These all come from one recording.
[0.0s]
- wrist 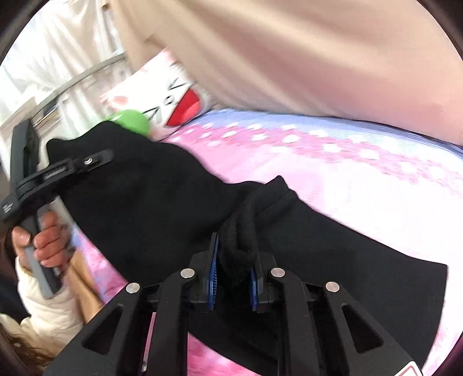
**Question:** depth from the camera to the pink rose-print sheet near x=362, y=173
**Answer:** It's 28.1 cm away.

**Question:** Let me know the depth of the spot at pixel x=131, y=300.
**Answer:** Around 5.5 cm.

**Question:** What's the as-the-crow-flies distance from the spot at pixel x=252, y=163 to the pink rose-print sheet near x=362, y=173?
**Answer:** My estimate is 24.1 cm.

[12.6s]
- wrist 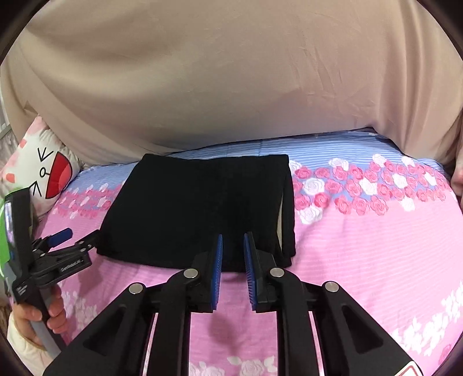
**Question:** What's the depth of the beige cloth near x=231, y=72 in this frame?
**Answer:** The camera is 19.4 cm from the beige cloth near x=231, y=72.

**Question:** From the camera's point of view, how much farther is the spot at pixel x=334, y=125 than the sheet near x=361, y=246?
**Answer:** Something like 9.9 cm.

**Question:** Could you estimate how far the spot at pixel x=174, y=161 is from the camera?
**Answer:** Approximately 30.1 cm.

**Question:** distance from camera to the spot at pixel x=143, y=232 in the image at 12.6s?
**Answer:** The spot at pixel x=143, y=232 in the image at 12.6s sits about 20.6 cm away.

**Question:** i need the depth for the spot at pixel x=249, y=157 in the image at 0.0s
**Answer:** 41.5 cm from the camera.

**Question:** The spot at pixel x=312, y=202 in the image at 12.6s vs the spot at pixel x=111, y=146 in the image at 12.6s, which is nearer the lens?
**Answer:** The spot at pixel x=312, y=202 in the image at 12.6s, I think.

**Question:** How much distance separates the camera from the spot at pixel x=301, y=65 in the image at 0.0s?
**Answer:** Estimated at 31.0 cm.

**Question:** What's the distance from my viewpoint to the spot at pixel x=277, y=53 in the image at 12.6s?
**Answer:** Looks like 16.4 cm.

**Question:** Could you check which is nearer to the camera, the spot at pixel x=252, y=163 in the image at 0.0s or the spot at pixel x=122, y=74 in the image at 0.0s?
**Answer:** Closer: the spot at pixel x=252, y=163 in the image at 0.0s

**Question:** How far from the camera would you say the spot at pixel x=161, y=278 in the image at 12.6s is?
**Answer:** About 19.9 cm.

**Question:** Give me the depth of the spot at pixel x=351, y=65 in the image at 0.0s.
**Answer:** 23.1 cm, roughly.

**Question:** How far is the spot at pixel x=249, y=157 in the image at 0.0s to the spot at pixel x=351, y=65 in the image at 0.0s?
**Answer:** Looks like 32.6 cm.

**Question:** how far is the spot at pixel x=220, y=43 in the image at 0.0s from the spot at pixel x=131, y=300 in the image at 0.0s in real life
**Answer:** It's about 58.7 cm.

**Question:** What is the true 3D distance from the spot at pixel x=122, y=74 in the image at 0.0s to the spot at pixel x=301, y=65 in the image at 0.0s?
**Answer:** ~75.7 cm

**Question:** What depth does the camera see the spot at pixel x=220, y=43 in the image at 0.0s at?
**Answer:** I'd say 38.8 cm.

